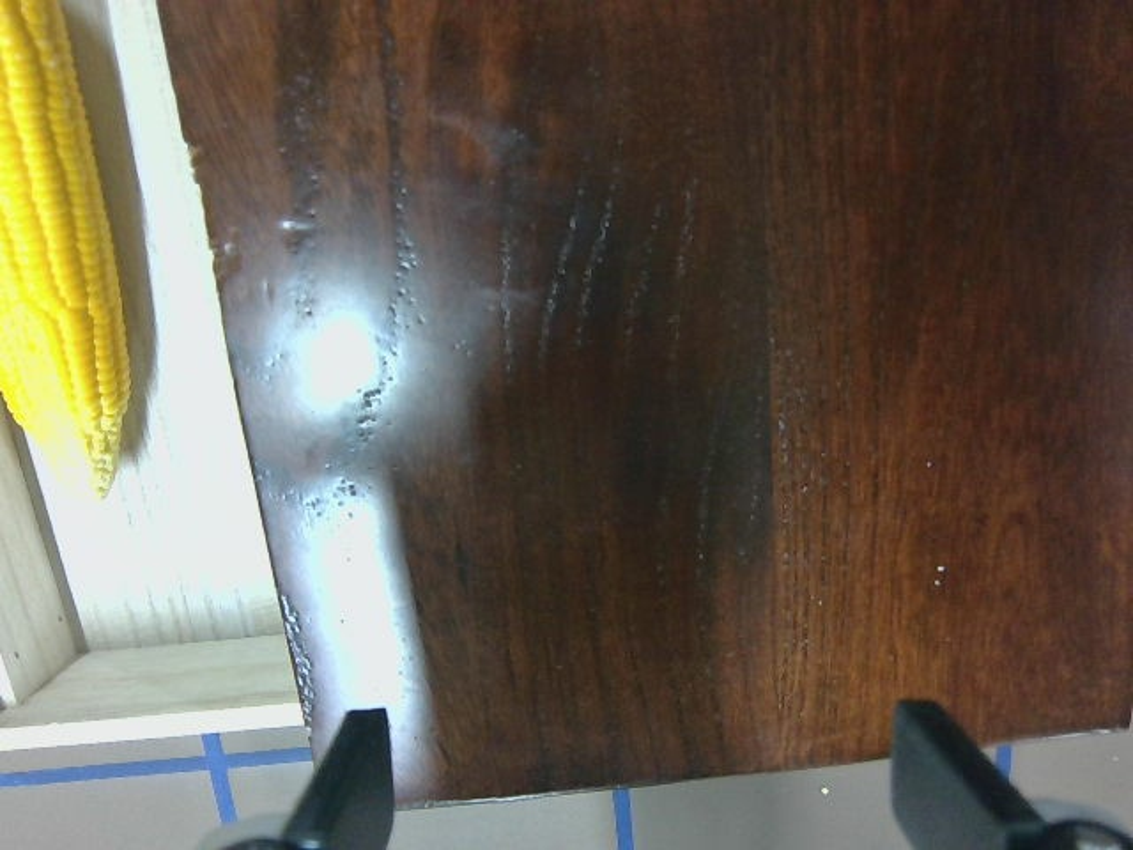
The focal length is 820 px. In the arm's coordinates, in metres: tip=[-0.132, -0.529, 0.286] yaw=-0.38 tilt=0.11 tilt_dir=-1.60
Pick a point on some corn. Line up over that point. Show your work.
Corn: pixel (64, 363)
Spot straight below the gripper: (604, 563)
Offset right in the image ≈ -0.175 m
Offset up in the image ≈ 0.057 m
Image right, in the arm's axes = (cos(yaw), sin(yaw)) = (cos(-0.38), sin(-0.38)) = (0.929, -0.371)
Image up, in the arm's axes = (-sin(yaw), cos(yaw)) = (0.371, 0.929)
Move = offset right × image right + offset up × image up = -0.175 × (0.929, -0.371) + 0.057 × (0.371, 0.929) = (-0.141, 0.118) m
New position = tip + move = (-0.132, -0.529) + (-0.141, 0.118) = (-0.273, -0.411) m
Length of the move = √((-0.141)² + 0.118²) = 0.184 m
Lined up before the move (within 0.02 m)? 0.184 ≥ 0.02, so no
